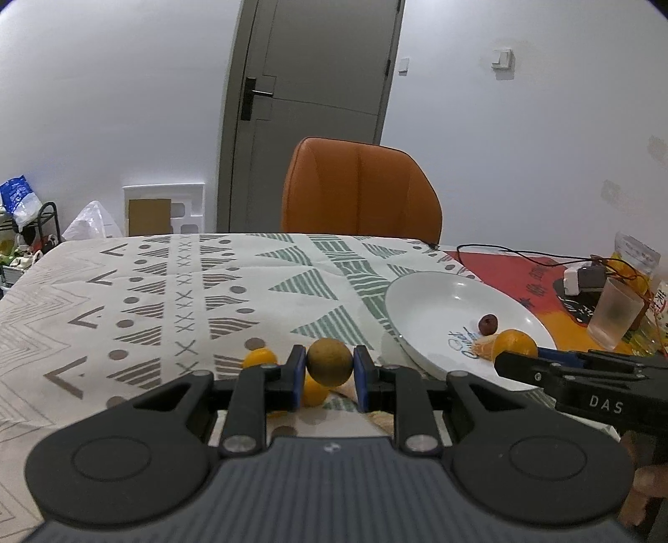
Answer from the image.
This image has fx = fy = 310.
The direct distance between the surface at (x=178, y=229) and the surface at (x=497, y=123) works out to 158.9 cm.
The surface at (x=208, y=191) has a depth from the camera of 152.2 cm.
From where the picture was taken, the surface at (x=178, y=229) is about 152.3 cm away.
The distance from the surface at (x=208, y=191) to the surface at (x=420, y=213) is 116.7 cm.
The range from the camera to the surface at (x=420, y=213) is 84.5 cm.
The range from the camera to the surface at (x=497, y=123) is 91.5 cm.
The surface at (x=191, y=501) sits 4.0 cm from the camera.
